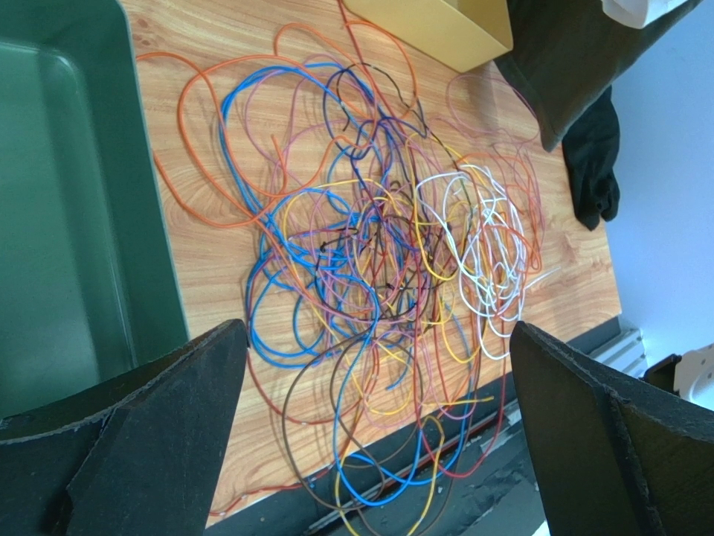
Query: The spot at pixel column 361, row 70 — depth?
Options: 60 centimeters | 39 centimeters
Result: 39 centimeters
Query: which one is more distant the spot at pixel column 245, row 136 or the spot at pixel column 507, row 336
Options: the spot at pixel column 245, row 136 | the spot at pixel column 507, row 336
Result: the spot at pixel column 507, row 336
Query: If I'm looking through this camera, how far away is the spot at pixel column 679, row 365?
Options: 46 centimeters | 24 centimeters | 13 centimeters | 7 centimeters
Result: 46 centimeters
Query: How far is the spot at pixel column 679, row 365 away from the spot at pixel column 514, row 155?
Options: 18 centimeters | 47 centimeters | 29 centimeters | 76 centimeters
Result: 29 centimeters
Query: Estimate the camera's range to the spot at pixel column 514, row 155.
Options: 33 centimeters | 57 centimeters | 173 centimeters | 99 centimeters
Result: 57 centimeters
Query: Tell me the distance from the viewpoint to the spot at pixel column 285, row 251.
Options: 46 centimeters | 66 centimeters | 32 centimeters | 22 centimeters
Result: 32 centimeters
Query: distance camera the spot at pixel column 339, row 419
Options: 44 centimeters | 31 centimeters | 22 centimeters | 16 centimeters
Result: 31 centimeters
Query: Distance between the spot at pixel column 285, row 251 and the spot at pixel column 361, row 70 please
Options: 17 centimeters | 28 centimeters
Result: 17 centimeters
